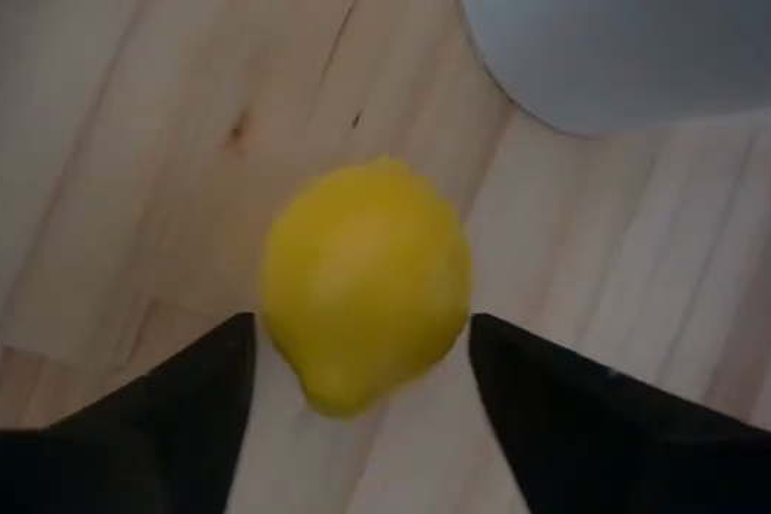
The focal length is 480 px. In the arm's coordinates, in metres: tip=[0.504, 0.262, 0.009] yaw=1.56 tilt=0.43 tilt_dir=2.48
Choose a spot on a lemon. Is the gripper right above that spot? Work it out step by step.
Lemon: pixel (366, 281)
Spot straight below the gripper: (365, 339)
Error right in the picture ≈ -0.005 m
Error up in the picture ≈ 0.014 m
Picture right, in the arm's axes = (cos(yaw), sin(yaw)) = (cos(1.56), sin(1.56)) = (0.011, 1.000)
Picture up, in the arm's axes = (-sin(yaw), cos(yaw)) = (-1.000, 0.011)
Move = error right × picture right + error up × picture up = -0.005 × (0.011, 1.000) + 0.014 × (-1.000, 0.011) = (-0.014, -0.005) m
Goal = tip + move = (0.504, 0.262) + (-0.014, -0.005) = (0.490, 0.257) m
Distance to move = √((-0.014)² + (-0.005)²) = 0.015 m
Lined up (within 0.02 m)? 0.015 < 0.02, so yes
